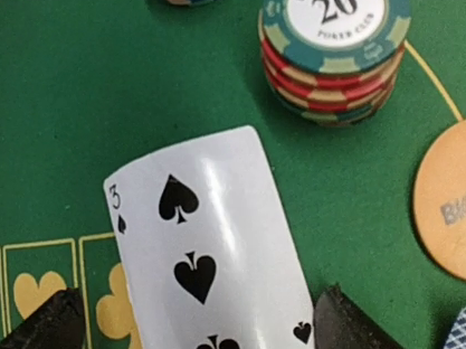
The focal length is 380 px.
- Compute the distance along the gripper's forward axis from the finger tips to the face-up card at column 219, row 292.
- 0.8 centimetres
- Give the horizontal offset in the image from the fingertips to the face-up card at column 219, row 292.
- right: 0.6 centimetres
